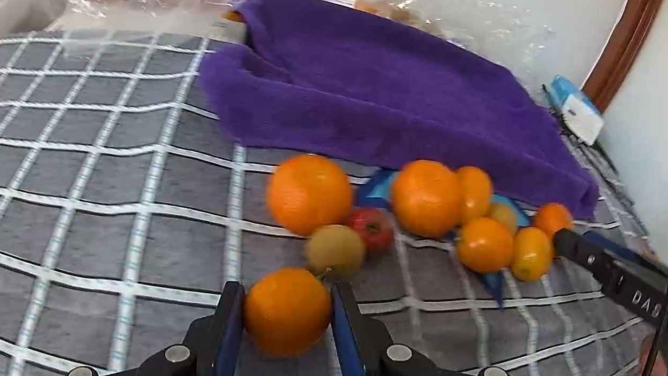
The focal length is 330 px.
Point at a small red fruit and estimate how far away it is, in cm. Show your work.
Position in the image: (370, 224)
Edge pixels: (358, 208), (388, 248)
Apparent span = √((388 − 358)² + (248 − 208)²) = 50 px
Actual span ≈ 2.3 cm
Distance from the camera = focal length × actual span / apparent span = 330 × 2.3 / 50 = 15.2 cm
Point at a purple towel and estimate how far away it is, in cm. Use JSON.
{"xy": [338, 81], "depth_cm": 24.6}
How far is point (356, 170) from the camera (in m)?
0.192
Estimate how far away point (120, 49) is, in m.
0.218
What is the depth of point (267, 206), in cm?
16.3
